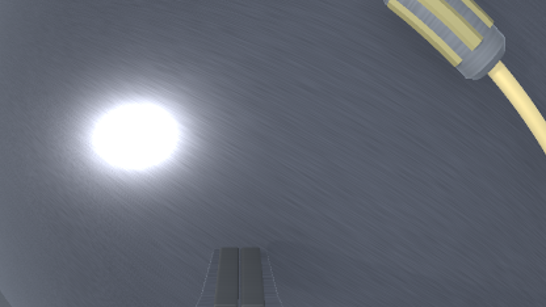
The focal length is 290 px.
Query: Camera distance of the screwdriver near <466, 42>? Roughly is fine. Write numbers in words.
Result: Sixty-eight millimetres.
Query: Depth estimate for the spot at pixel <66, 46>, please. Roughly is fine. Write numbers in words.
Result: One hundred sixty millimetres.
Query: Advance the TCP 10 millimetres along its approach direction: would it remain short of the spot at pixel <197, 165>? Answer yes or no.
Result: Yes.
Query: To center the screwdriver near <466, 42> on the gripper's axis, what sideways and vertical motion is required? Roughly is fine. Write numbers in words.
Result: Seventy-five millimetres to the right and ninety-eight millimetres up.
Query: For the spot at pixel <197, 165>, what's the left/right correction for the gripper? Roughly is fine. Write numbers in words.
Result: Twenty millimetres to the left.
